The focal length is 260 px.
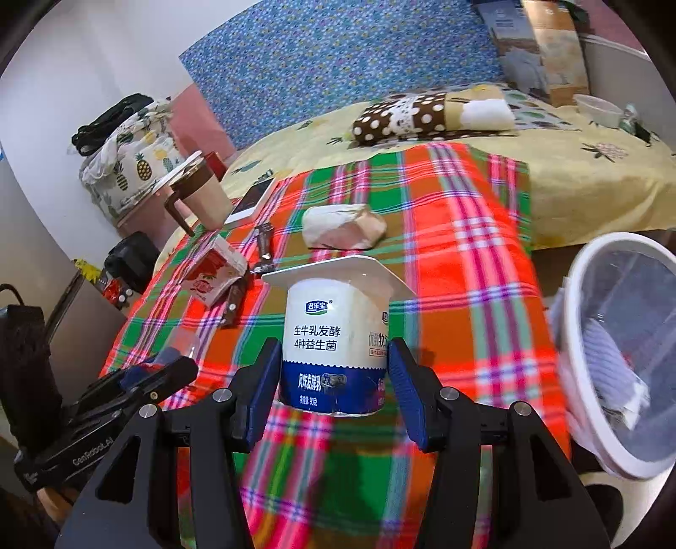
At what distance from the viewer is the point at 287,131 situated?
118.3cm

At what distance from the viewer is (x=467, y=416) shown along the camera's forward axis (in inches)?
2.47

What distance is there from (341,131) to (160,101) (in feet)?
2.969

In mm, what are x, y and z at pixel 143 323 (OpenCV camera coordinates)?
(-310, 72, 342)

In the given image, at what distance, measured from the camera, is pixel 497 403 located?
121mm

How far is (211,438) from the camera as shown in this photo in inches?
2.16

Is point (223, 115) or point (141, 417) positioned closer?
point (141, 417)

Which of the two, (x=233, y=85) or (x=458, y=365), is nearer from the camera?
(x=458, y=365)

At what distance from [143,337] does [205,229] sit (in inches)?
10.08

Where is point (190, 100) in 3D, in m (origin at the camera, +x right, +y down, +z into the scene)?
(-0.858, -1.091, 1.119)

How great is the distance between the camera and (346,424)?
151 mm

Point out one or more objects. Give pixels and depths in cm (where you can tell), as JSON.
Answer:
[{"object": "brown polka-dot pillow", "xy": [401, 114], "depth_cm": 58.7}, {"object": "white mesh waste bin", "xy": [625, 350]}, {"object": "bed", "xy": [591, 177]}]

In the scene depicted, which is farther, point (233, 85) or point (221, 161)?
point (221, 161)

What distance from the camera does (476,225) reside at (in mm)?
214

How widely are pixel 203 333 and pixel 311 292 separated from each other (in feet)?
0.726

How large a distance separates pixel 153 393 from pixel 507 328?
9.22 inches

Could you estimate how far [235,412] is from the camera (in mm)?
69

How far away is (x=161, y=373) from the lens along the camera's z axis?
0.132 m
